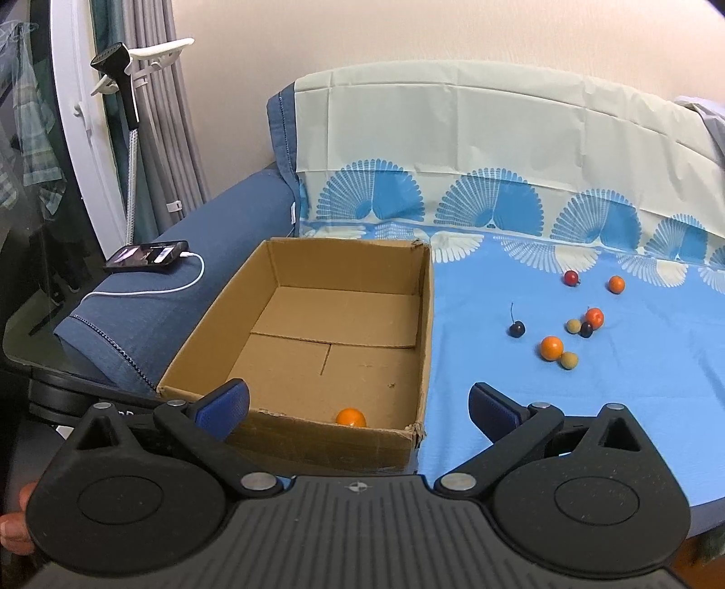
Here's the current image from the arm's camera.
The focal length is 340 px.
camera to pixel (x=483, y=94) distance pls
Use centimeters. 63.2cm
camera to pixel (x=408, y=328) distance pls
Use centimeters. 51.8cm
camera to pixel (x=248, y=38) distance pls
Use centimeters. 78.1cm
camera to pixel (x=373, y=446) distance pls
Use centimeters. 28.6cm
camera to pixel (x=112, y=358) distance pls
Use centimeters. 34.8cm
